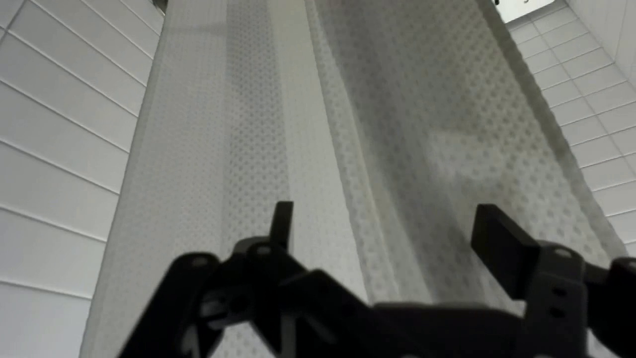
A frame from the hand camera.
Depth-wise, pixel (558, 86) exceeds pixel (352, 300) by 107.7 centimeters.
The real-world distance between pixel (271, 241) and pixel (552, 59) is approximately 141.8 centimeters.
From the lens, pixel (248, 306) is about 11.4 centimeters away.
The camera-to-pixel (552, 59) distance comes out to 121.8 centimeters.
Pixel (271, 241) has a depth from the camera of 12.3 centimeters.
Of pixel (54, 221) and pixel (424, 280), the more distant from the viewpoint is pixel (54, 221).
